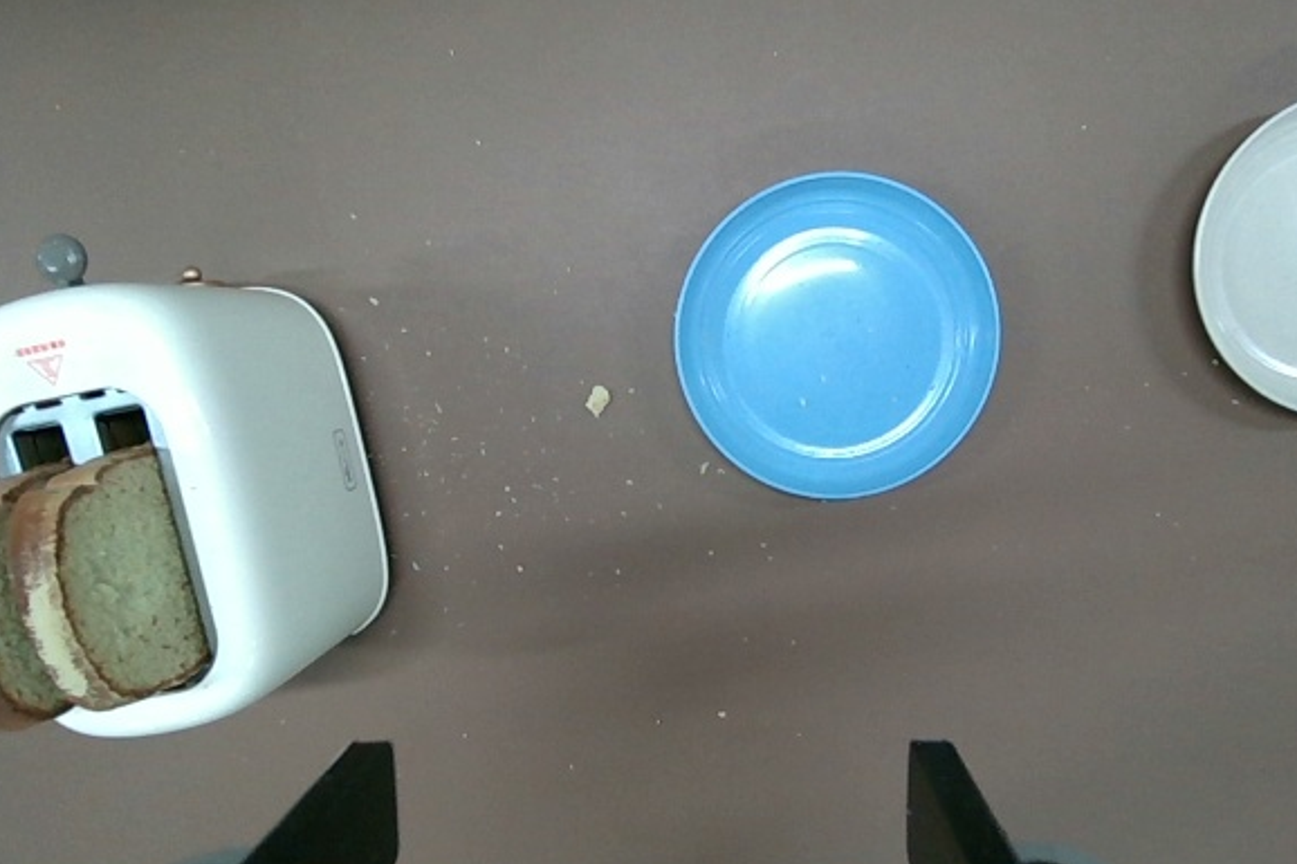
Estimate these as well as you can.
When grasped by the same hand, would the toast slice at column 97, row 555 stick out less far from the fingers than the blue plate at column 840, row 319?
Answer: yes
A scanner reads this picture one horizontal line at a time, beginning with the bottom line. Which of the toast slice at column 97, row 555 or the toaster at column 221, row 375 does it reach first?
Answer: the toast slice
